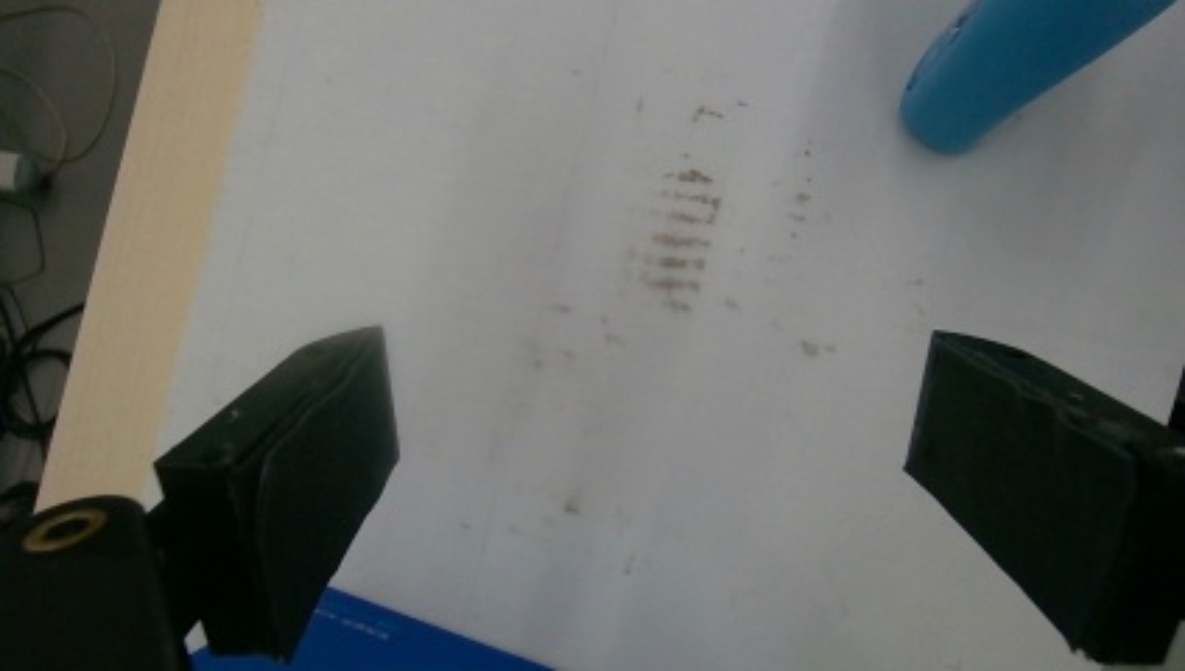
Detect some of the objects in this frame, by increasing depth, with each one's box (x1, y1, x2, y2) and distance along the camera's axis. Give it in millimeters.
- blue plastic handle: [900, 0, 1174, 154], 216 mm
- black cable: [0, 305, 84, 459], 1278 mm

